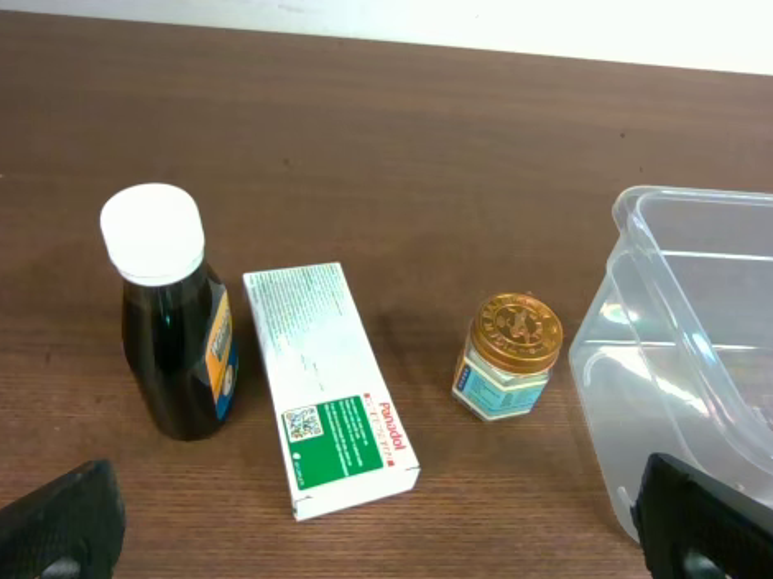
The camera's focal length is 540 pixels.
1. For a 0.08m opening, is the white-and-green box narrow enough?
yes
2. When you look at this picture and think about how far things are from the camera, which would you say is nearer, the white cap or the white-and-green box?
the white cap
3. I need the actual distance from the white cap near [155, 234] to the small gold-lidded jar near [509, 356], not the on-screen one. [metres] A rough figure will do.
0.15m
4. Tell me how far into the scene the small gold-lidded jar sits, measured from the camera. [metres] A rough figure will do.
0.23m
